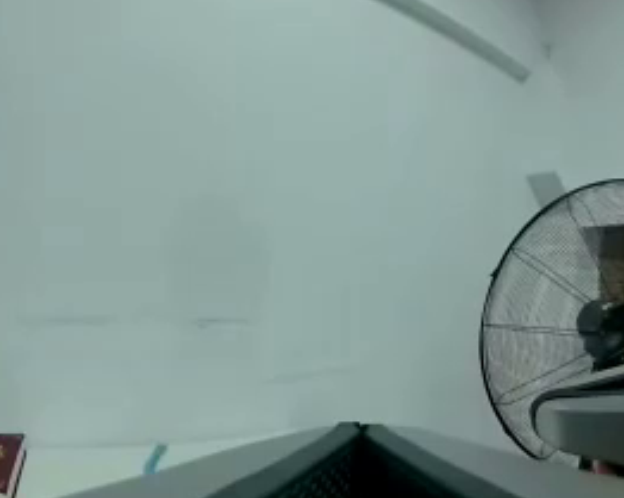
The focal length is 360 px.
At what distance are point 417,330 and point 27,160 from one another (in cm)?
107.3

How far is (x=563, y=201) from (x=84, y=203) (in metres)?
1.05

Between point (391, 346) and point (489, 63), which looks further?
point (489, 63)

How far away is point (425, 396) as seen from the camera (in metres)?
1.03

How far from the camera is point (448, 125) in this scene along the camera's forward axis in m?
1.14

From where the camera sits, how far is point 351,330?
0.94 meters

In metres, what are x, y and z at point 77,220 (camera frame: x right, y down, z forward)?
(-0.481, -0.060, 0.680)

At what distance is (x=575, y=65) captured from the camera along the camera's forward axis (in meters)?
1.28

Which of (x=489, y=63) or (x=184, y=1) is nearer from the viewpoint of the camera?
(x=184, y=1)

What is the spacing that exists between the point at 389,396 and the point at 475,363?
0.38m

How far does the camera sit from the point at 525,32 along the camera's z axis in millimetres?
1334

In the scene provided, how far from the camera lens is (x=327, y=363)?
903 millimetres

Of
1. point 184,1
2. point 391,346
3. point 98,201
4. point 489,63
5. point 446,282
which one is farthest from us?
point 489,63

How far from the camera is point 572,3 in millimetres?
1269

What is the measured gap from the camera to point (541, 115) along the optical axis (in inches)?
55.07

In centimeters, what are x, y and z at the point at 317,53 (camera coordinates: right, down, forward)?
(0.9, -54.4, 93.6)

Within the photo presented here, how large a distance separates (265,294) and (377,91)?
0.68m

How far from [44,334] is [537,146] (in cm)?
181.7

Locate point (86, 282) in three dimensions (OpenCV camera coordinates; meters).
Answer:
(-0.461, 0.065, 0.683)

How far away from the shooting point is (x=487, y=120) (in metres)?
1.24

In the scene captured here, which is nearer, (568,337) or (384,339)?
(568,337)

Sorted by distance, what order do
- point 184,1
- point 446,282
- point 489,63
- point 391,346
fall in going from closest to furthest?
1. point 184,1
2. point 391,346
3. point 446,282
4. point 489,63

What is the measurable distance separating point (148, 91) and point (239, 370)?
0.66 m
